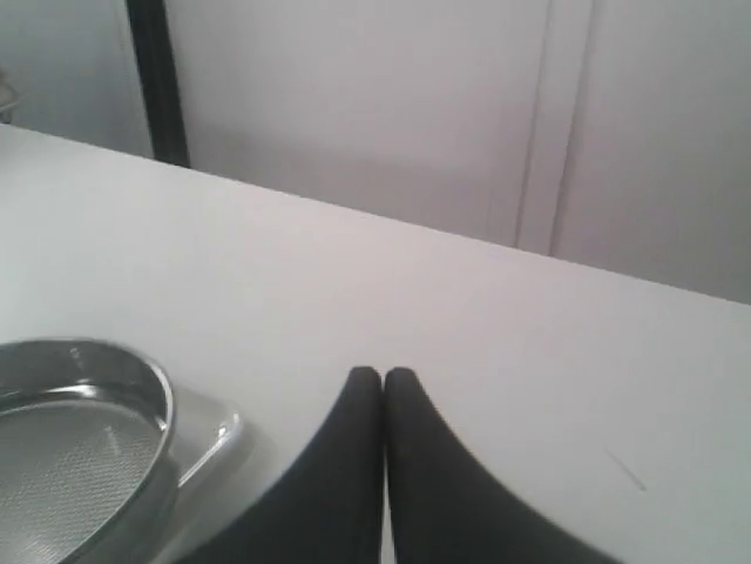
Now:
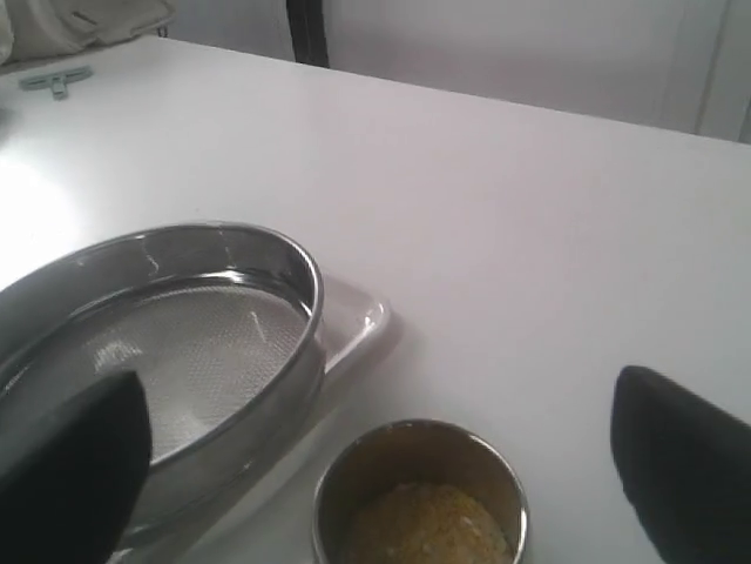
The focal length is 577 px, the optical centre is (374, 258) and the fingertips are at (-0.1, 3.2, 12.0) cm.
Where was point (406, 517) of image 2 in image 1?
out of view
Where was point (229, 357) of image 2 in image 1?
[79, 478]
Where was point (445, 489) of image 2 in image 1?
out of view
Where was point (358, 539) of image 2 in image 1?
out of view
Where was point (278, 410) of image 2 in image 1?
[131, 533]
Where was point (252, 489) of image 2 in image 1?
out of view
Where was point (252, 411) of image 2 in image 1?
[104, 537]
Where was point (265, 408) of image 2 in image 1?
[118, 532]
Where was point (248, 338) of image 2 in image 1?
[100, 455]
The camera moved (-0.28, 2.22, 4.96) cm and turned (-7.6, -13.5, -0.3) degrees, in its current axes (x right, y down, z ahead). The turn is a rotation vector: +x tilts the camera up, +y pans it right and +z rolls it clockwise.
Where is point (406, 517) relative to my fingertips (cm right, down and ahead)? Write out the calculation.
Match in image 1: out of view, so can't triangulate
Depth ≈ 22.1 cm
Right of the camera = (x - centre x) · depth / focal length = (406 - 374) · 22.1 / 577 = 1.2 cm
Down from the camera = (y - centre y) · depth / focal length = (517 - 258) · 22.1 / 577 = 9.9 cm
Offset = (right, down, depth) - fingertips = (1.2, 9.9, 22.1) - (-0.1, 3.2, 12.0) = (1.3, 6.7, 10.1) cm
If I closed now, would that point be between the fingertips? no
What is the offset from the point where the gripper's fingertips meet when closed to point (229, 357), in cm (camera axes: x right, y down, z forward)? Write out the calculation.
Match in image 1: (79, 478)
Lens distortion: small, but the shift is too small to rely on once the turn is undone
Depth ≈ 35.6 cm
Right of the camera = (x - centre x) · depth / focal length = (229 - 374) · 35.6 / 577 = -8.9 cm
Down from the camera = (y - centre y) · depth / focal length = (357 - 258) · 35.6 / 577 = 6.1 cm
Offset = (right, down, depth) - fingertips = (-8.9, 6.1, 35.6) - (-0.1, 3.2, 12.0) = (-8.8, 2.9, 23.6) cm
If I closed now, would that point be between the fingertips? no
